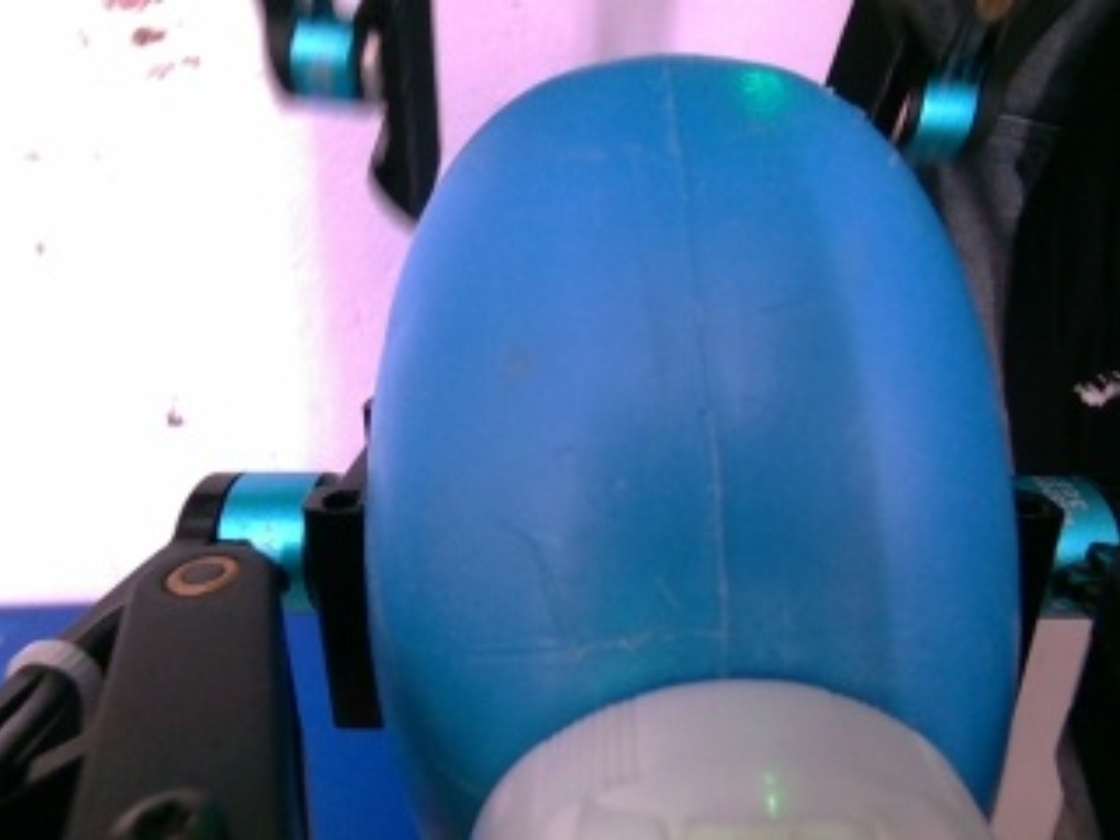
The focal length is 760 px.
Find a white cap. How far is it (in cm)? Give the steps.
Pixel: (722, 761)
Opposite edges: (523, 759), (939, 759)
Span in the image = 939 - 523 = 416 px
Actual span ~ 3.2 cm
Depth = focal length * actual span / span in the image = 760 * 3.2 / 416 = 5.8 cm
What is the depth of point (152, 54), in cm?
25.2
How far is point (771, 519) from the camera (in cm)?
6.7
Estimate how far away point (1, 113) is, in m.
0.26
